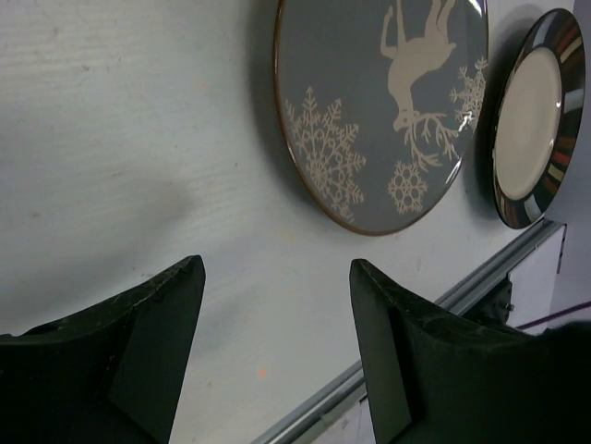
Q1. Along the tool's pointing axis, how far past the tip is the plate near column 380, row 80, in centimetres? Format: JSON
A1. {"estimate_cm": 14.8}

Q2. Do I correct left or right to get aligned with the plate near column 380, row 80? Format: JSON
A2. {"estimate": "right"}

